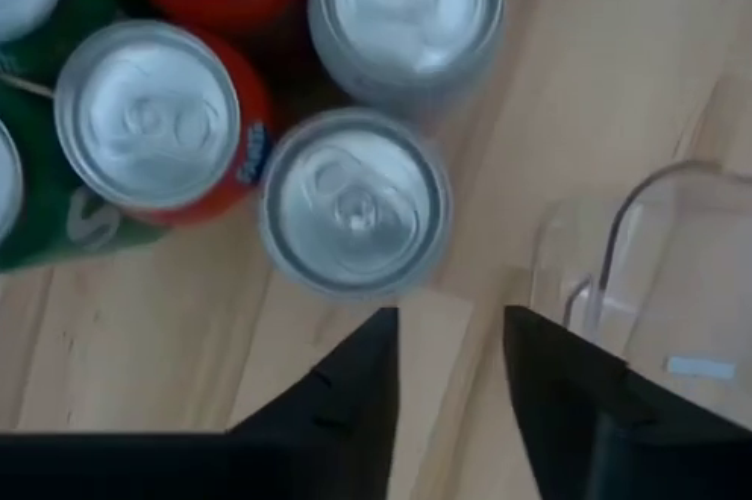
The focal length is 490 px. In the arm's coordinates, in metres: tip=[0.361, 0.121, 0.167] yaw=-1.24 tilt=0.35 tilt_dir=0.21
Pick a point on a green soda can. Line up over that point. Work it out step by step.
Green soda can: at (8, 212)
Spot straight below the gripper: (407, 277)
Gap right in the image ≈ -0.127 m
Gap up in the image ≈ 0.029 m
Image right, in the arm's axes = (cos(yaw), sin(yaw)) = (cos(-1.24), sin(-1.24)) = (0.325, -0.946)
Image up, in the arm's axes = (-sin(yaw), cos(yaw)) = (0.946, 0.325)
Move = gap right × image right + gap up × image up = -0.127 × (0.325, -0.946) + 0.029 × (0.946, 0.325) = (-0.014, 0.130) m
Target = tip + move = (0.361, 0.121) + (-0.014, 0.130) = (0.347, 0.251) m
Distance to move = √((-0.014)² + 0.130²) = 0.131 m
Lined up already (within 0.02 m)? 0.131 ≥ 0.02, so no
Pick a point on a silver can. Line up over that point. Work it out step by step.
Silver can: at (355, 215)
Spot straight below the gripper: (407, 277)
Gap right in the image ≈ -0.022 m
Gap up in the image ≈ 0.028 m
Image right, in the arm's axes = (cos(yaw), sin(yaw)) = (cos(-1.24), sin(-1.24)) = (0.325, -0.946)
Image up, in the arm's axes = (-sin(yaw), cos(yaw)) = (0.946, 0.325)
Move = gap right × image right + gap up × image up = -0.022 × (0.325, -0.946) + 0.028 × (0.946, 0.325) = (0.019, 0.030) m
Target = tip + move = (0.361, 0.121) + (0.019, 0.030) = (0.380, 0.151) m
Distance to move = √(0.019² + 0.030²) = 0.036 m
Lined up already (within 0.02 m)? 0.036 ≥ 0.02, so no
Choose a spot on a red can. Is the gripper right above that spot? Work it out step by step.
Red can: at (162, 105)
Spot straight below the gripper: (407, 277)
Gap right in the image ≈ -0.079 m
Gap up in the image ≈ 0.061 m
Image right, in the arm's axes = (cos(yaw), sin(yaw)) = (cos(-1.24), sin(-1.24)) = (0.325, -0.946)
Image up, in the arm's axes = (-sin(yaw), cos(yaw)) = (0.946, 0.325)
Move = gap right × image right + gap up × image up = -0.079 × (0.325, -0.946) + 0.061 × (0.946, 0.325) = (0.032, 0.095) m
Target = tip + move = (0.361, 0.121) + (0.032, 0.095) = (0.393, 0.216) m
Distance to move = √(0.032² + 0.095²) = 0.100 m
Lined up (within 0.02 m)? 0.100 ≥ 0.02, so no
